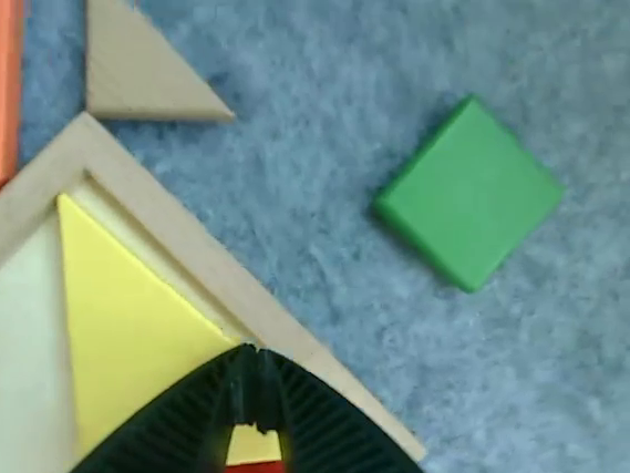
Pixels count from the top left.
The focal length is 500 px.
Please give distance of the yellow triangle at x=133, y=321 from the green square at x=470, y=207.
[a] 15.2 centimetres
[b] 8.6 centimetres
[b]
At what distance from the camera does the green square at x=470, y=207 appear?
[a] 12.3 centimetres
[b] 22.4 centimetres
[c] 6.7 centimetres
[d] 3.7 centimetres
[a]
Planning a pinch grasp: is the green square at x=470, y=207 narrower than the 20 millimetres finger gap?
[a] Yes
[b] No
[b]
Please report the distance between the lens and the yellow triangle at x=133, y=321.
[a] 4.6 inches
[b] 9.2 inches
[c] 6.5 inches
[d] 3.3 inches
[a]
